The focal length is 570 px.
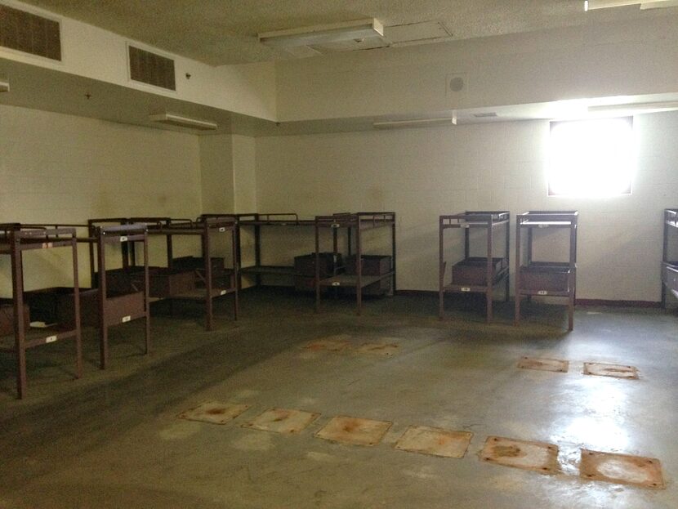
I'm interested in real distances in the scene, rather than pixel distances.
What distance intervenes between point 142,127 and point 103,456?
5.60 m

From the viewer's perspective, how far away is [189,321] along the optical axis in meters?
6.85

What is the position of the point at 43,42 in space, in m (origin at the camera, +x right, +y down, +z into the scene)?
(-2.33, -1.67, 4.46)

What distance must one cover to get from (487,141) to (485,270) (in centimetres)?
227

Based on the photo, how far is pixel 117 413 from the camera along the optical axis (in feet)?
13.0

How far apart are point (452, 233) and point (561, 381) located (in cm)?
397

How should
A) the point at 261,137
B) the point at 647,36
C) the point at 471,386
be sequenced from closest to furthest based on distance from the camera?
1. the point at 471,386
2. the point at 647,36
3. the point at 261,137

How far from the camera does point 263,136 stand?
9.20m

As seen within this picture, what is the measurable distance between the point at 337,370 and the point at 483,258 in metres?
3.77

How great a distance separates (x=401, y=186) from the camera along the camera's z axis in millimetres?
8469

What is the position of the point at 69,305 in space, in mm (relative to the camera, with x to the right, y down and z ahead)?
(-2251, 430, 4727)

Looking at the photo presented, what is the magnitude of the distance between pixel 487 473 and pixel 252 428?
1.50 m

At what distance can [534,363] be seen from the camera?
4.95 meters

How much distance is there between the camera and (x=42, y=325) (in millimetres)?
4816

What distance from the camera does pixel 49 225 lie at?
5.98 meters

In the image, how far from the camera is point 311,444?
340 cm

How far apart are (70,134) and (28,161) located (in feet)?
2.24

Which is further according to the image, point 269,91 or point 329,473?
point 269,91

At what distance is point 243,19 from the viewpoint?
4703mm

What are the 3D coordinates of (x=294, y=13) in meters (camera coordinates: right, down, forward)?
(-0.36, -1.95, 4.57)

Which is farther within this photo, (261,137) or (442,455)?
(261,137)

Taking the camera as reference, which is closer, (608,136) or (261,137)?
(608,136)

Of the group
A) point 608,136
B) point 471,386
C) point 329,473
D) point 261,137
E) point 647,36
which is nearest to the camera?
point 329,473
